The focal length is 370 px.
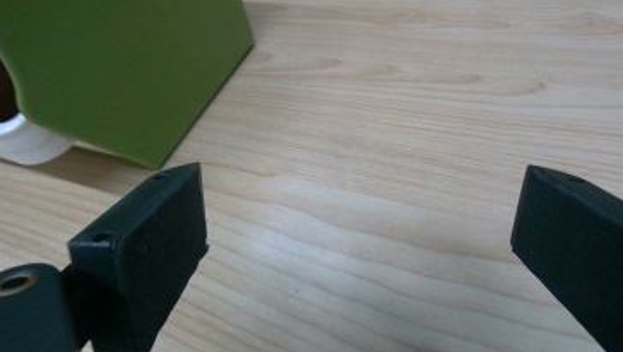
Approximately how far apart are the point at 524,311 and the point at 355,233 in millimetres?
68

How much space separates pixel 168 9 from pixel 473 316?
0.19 m

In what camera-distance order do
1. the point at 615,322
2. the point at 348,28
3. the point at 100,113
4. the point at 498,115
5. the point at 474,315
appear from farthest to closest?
the point at 348,28 > the point at 498,115 > the point at 100,113 > the point at 474,315 > the point at 615,322

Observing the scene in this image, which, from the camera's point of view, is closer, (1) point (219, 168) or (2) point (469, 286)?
(2) point (469, 286)

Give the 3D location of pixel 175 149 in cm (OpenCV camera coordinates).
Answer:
(-7.6, -1.5, 21.0)

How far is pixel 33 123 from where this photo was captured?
5.43 inches

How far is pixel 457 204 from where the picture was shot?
0.523 ft

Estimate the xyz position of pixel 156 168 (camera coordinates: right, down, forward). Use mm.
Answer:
(-81, -4, 197)

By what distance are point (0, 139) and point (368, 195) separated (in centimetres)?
14.7

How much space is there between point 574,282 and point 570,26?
216mm

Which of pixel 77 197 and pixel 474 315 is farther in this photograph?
pixel 77 197

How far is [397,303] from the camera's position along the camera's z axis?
138mm

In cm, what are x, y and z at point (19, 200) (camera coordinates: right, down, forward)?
(-15.8, 1.3, 20.4)

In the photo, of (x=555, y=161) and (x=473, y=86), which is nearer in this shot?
(x=555, y=161)

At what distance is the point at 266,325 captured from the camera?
14.1 cm

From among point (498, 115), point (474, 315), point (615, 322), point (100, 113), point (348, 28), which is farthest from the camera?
point (348, 28)

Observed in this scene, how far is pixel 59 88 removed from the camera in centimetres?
14.2

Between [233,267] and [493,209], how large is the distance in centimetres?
11.2

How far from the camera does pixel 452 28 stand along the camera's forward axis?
241 mm

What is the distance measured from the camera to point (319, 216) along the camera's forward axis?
0.17 metres

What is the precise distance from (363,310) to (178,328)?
0.235 ft

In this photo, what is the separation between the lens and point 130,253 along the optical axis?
63mm

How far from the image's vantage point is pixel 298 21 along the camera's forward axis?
0.28 metres
